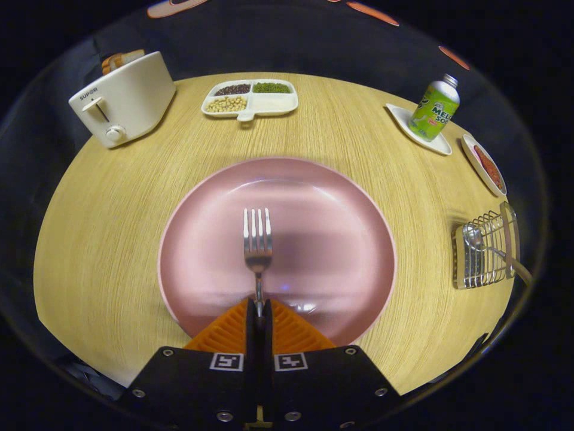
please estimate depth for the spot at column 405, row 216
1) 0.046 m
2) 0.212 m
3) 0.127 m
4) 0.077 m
2
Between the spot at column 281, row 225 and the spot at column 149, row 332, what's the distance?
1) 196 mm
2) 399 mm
1
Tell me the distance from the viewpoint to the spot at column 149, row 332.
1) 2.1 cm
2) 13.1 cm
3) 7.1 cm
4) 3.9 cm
2
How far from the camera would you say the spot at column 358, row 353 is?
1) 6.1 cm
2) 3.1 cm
1
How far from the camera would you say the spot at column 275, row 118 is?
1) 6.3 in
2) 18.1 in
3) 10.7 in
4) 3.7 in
3
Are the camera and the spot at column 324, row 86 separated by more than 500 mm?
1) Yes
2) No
2
